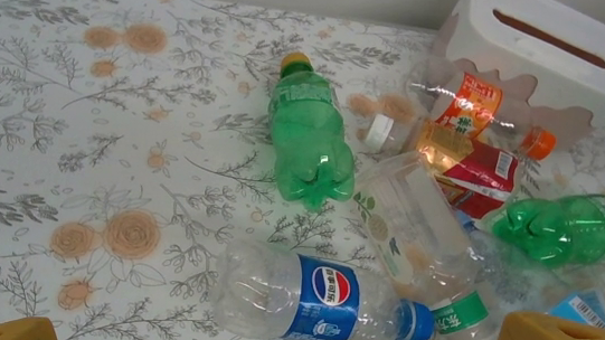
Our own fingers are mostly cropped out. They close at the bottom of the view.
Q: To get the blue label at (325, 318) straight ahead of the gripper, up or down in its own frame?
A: In the gripper frame, pointing straight at the blue label at (325, 318) requires the gripper to move down.
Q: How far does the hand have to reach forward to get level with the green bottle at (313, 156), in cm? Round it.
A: It's 23 cm.
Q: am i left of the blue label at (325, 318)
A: yes
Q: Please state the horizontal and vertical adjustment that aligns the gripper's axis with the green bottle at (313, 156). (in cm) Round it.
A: The sideways and vertical offset from the gripper's axis to the green bottle at (313, 156) is 3 cm right and 6 cm down.
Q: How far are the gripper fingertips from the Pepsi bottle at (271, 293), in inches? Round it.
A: 7 in, roughly.
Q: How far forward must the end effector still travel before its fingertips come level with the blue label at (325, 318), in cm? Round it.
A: 14 cm.
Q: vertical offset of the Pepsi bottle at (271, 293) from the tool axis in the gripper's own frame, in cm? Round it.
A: The up/down move of the end effector in its own frame that lines it up with the Pepsi bottle at (271, 293) is 11 cm down.
